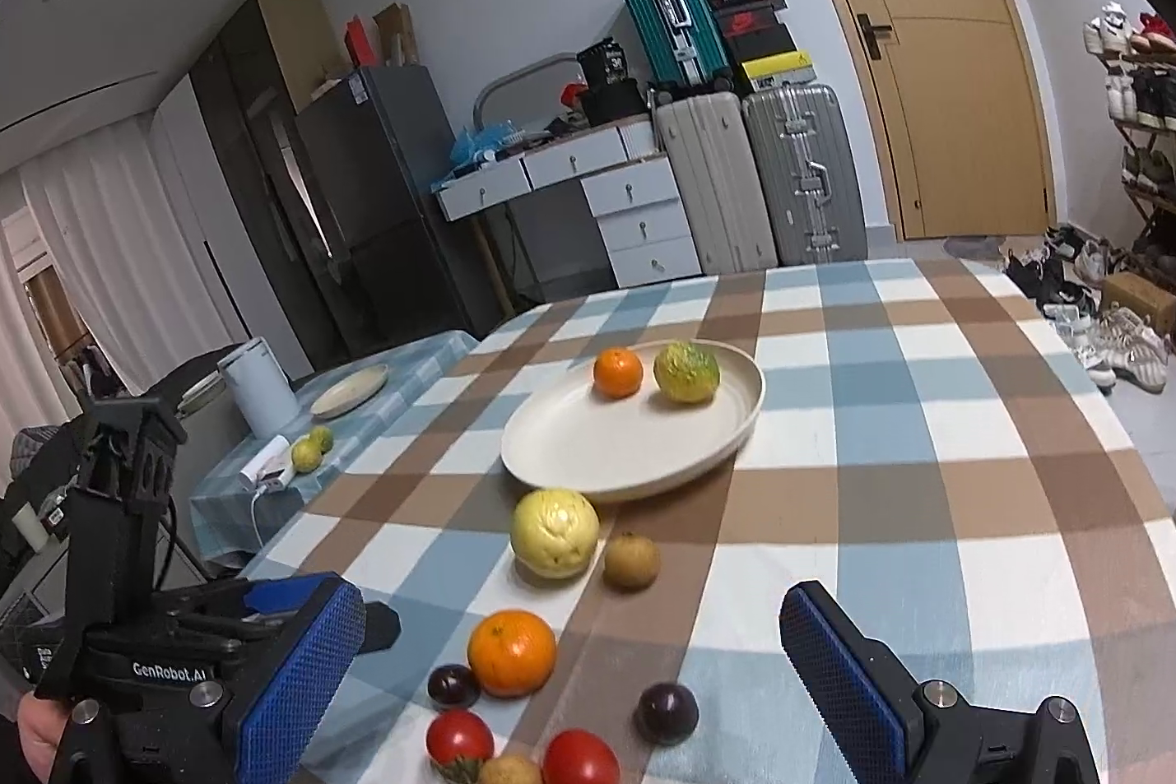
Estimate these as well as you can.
In real life, the one that is shorter in length out of the small tan fruit at (629, 554) and the wrinkled green-yellow fruit at (555, 525) is the small tan fruit.
the plate at (364, 384) is the destination; in depth from the camera, the small tan fruit at (629, 554) goes farther
Since the plate at (364, 384) won't move, the wrinkled green-yellow fruit at (555, 525) must go to the left in the image to meet it.
Taking the plate at (364, 384) as reference, the small tan fruit at (629, 554) appears on the right side in the photo.
the depth move for the wrinkled green-yellow fruit at (555, 525) to reach the plate at (364, 384), relative to the camera, is farther
The way the small tan fruit at (629, 554) must go, vertically in the frame, to land at the plate at (364, 384) is up.
